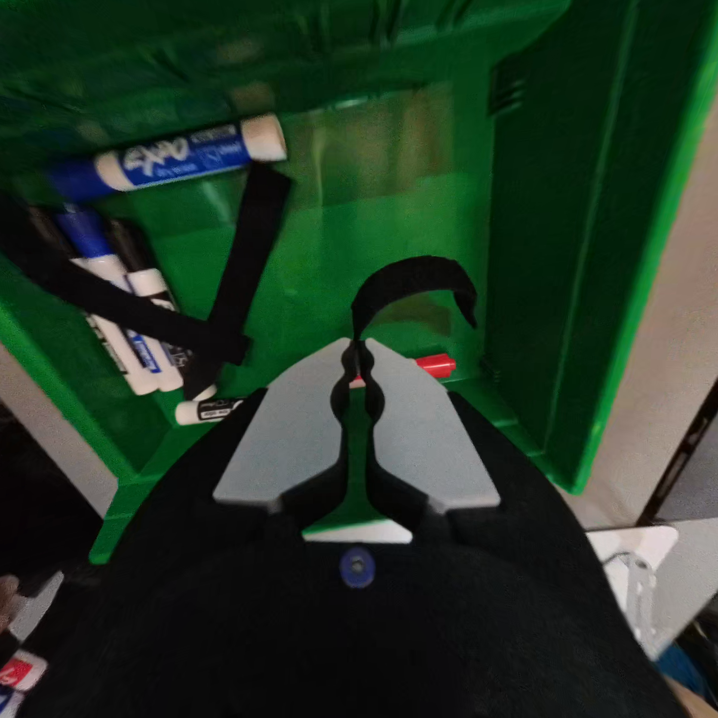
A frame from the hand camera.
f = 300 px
1. Give me the depth of the black strap located at (411, 279). Report lengths in cm. Round it.
14
2. depth of the spot at pixel (188, 310) relative to the loose blue marker located at (182, 157), how much more
Report lengths in cm. Round it.
6
3. What's the range from the camera to the green bin located at (582, 272) in cm? Round it.
13
4. Has the spot at pixel (609, 7) got more than 23 centimeters of space between it and the camera? Return a boolean.
False
5. How much distance separates the camera from the spot at pixel (360, 169) in cm? Round it.
17
6. If you measured straight from the loose blue marker located at (182, 157) to the black strap located at (411, 279) with a ruler, what would you get in cm? Round it.
13
7. Quick one: depth of the spot at pixel (680, 257) in cm? Round it.
20
